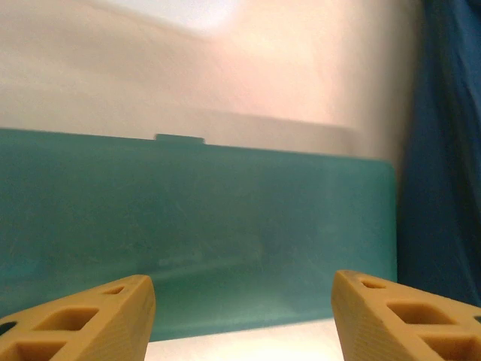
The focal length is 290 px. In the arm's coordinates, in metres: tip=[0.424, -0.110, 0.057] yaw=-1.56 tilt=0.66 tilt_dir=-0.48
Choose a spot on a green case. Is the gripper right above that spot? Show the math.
Green case: pixel (195, 226)
Spot straight below the gripper: (214, 268)
Error right in the image: about -0.009 m
Error up in the image: about 0.018 m
Image right, in the arm's axes = (cos(yaw), sin(yaw)) = (cos(-1.56), sin(-1.56)) = (0.011, -1.000)
Image up, in the arm's axes = (-sin(yaw), cos(yaw)) = (1.000, 0.011)
Move = error right * image right + error up * image up = -0.009 * (0.011, -1.000) + 0.018 * (1.000, 0.011) = (0.018, 0.009) m
Target = tip + move = (0.424, -0.110) + (0.018, 0.009) = (0.442, -0.101) m
Length of the move = sqrt(0.018^2 + 0.009^2) = 0.02012 m
Lined up (within 0.02 m)? 0.02012 >= 0.02, so no
